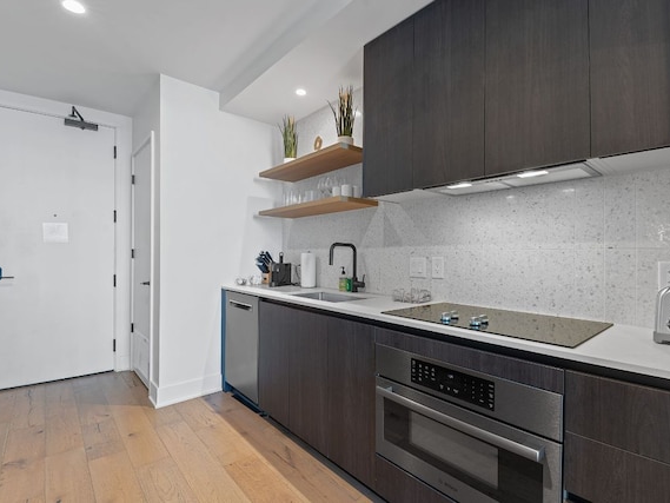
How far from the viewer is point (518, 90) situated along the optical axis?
1402 millimetres

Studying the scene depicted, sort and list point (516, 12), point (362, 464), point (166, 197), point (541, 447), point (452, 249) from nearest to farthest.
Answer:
point (541, 447) → point (516, 12) → point (362, 464) → point (452, 249) → point (166, 197)

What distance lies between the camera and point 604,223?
4.80 feet

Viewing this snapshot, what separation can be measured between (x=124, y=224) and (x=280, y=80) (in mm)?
2339

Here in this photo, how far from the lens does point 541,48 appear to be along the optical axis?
1.33m

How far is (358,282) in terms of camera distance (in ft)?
8.57

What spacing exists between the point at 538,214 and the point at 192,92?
281 cm

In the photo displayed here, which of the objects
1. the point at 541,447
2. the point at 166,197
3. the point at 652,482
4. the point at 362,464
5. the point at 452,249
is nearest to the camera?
the point at 652,482

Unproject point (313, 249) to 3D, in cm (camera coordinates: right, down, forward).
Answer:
(-18, -2, 316)

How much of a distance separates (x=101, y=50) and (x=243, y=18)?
3.74 ft

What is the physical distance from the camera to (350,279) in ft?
8.74

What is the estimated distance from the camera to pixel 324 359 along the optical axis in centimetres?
196

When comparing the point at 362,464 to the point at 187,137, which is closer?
the point at 362,464

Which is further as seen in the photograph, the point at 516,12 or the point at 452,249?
the point at 452,249

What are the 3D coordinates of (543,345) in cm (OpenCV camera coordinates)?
(65, 29, 109)

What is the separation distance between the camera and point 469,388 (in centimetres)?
129

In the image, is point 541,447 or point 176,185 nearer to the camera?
point 541,447

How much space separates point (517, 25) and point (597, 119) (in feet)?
1.71

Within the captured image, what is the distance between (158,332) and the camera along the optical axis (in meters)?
2.88

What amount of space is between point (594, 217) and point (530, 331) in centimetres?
62

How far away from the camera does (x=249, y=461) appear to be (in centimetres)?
209

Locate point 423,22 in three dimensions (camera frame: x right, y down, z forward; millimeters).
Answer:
(441, -1135, 1766)

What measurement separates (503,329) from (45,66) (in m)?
3.64
